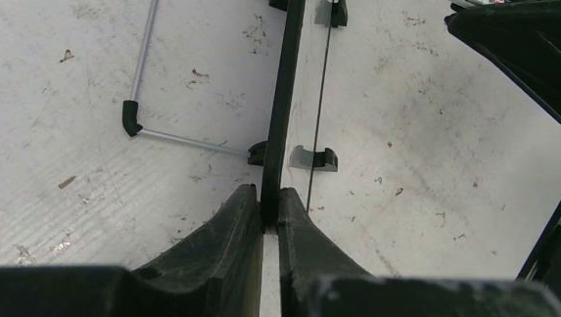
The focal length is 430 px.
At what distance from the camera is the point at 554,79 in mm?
198

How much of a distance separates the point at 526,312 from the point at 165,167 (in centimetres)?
30.1

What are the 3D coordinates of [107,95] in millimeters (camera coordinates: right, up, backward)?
(-127, 46, -309)

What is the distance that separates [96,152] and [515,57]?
265 mm

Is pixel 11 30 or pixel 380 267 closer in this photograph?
pixel 11 30

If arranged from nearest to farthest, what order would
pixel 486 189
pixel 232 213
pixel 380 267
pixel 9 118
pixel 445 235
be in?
pixel 232 213, pixel 9 118, pixel 380 267, pixel 445 235, pixel 486 189

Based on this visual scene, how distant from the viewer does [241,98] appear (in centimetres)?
34.8

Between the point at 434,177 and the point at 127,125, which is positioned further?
the point at 434,177

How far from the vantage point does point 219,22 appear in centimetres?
35.3

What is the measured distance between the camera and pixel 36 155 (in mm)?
285

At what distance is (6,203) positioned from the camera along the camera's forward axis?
0.27m

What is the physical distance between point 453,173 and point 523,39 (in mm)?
249

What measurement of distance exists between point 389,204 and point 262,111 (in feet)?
0.47

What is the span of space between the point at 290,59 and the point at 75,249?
223 mm

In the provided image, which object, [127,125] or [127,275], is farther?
[127,125]

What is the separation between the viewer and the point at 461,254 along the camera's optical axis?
0.41 metres

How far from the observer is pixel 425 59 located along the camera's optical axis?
0.43 metres

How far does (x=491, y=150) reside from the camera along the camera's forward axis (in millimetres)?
446

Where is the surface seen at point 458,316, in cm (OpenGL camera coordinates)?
(1.4, -1.2, -3.2)

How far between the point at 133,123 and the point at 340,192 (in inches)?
7.01

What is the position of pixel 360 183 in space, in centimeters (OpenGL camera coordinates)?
(7.2, -2.2, -37.8)

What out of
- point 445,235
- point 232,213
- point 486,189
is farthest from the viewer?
point 486,189

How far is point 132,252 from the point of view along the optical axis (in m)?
0.30
